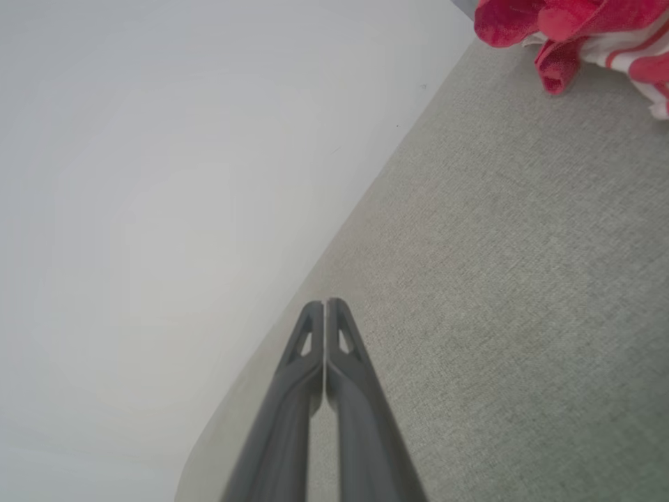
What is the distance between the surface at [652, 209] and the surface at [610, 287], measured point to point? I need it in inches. 1.4
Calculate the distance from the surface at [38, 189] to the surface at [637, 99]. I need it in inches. 24.4
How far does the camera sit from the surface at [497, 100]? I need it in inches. 9.8
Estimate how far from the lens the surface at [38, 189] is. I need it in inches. 17.3
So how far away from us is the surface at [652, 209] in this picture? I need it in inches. 5.4
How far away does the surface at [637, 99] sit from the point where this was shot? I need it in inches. 6.3
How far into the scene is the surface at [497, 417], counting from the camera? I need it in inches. 6.2
